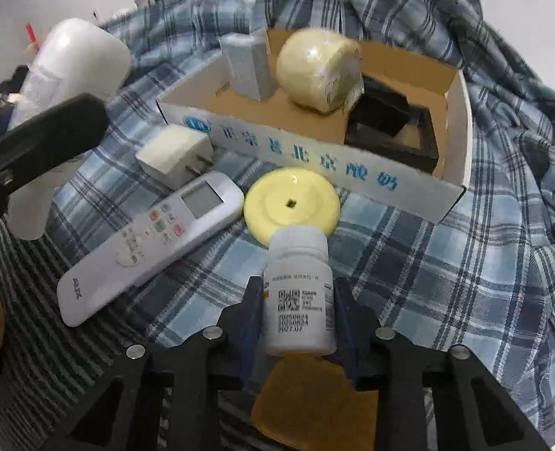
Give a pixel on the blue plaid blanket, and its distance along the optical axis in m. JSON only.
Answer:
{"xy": [484, 274], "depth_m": 0.123}

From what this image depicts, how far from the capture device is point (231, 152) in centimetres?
19.6

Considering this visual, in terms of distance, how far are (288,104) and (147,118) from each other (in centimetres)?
15.8

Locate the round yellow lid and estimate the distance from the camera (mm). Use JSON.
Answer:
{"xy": [292, 207], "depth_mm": 159}

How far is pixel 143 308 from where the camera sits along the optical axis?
0.136 metres

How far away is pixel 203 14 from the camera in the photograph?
28.0cm

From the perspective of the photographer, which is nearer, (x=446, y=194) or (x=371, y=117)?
(x=446, y=194)

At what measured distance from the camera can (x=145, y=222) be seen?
0.147m

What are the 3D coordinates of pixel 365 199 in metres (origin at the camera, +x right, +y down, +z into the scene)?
(0.056, -0.017, 0.160)

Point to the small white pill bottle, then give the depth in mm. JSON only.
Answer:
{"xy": [298, 294], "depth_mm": 102}

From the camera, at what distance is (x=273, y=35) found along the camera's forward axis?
0.262m

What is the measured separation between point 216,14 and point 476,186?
39.2 cm

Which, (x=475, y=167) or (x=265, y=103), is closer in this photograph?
(x=475, y=167)

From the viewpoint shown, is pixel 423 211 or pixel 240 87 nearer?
pixel 423 211

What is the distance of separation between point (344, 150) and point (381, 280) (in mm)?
75

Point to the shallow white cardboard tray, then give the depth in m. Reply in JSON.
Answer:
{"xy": [455, 121], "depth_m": 0.168}

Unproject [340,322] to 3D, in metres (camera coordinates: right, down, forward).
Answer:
(0.024, 0.037, 0.092)

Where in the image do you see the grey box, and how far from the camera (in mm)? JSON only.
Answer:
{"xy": [248, 63], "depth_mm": 194}

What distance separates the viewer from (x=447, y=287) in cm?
12.3

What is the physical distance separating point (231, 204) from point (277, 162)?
1.96 inches

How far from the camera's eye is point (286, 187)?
161 millimetres

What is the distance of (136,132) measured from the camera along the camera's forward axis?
0.779ft
